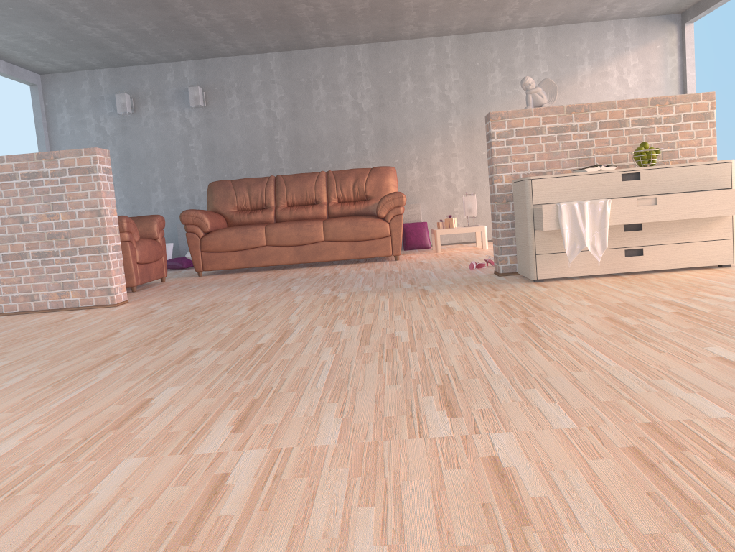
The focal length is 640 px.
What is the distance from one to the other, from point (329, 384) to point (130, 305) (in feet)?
9.24

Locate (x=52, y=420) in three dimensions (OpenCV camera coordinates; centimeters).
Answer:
(-87, 39, 175)

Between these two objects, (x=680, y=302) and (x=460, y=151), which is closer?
(x=680, y=302)

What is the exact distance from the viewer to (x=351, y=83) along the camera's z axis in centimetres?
763

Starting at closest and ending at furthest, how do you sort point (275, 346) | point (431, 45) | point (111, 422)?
point (111, 422) → point (275, 346) → point (431, 45)

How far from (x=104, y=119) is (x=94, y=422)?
6.96 meters

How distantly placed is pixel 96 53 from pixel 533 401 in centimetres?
701

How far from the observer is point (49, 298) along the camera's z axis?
4.28 metres

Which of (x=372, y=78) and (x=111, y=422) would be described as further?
(x=372, y=78)

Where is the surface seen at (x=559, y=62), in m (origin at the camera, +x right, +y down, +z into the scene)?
(2.27, -2.52, 7.52)

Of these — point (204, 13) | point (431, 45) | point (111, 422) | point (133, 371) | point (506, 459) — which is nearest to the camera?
point (506, 459)

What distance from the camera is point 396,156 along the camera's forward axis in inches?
303

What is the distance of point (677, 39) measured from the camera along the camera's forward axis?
293 inches

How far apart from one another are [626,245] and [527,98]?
45.8 inches

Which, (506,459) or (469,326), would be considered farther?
(469,326)

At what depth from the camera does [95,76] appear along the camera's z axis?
7724 mm

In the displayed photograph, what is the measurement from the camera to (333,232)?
6.06 metres

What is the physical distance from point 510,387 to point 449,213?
6181 mm

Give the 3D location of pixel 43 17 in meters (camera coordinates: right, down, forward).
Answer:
(-2.93, -2.33, 5.75)

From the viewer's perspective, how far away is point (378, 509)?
1066mm

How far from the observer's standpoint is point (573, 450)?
4.07ft

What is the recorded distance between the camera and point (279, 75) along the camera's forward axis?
765cm

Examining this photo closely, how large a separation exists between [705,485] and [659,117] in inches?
138
